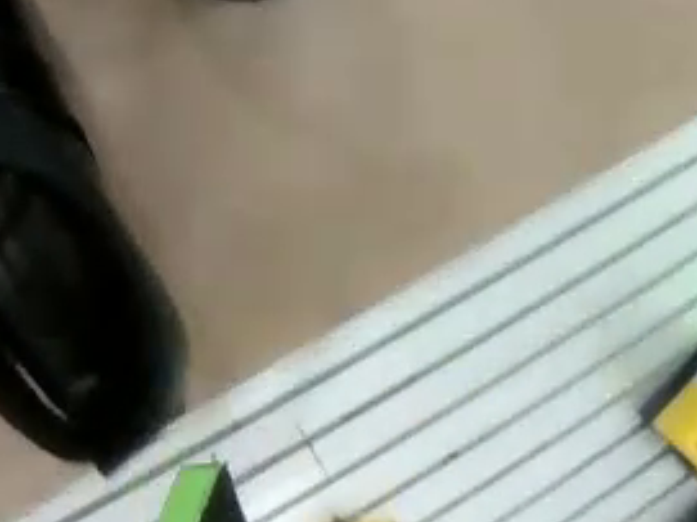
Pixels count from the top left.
Prompt: Estimate how far pixel <343, 399> lies from pixel <677, 168> in the physical scene. (in cm)
Response: approximately 25.5 centimetres

Prompt: Which is further into the scene, pixel <340, 137> or pixel <425, 358>?
Response: pixel <425, 358>

Prompt: What's the straight distance from pixel <340, 137> over to pixel <420, 307> (cm)?
Response: approximately 19.6 centimetres

Prompt: which is deeper pixel <369, 369> or pixel <654, 50>
Response: pixel <369, 369>

Prompt: Please tell me the depth of pixel <677, 168> as seen from the camera. (in cm)
Response: approximately 56.7 centimetres

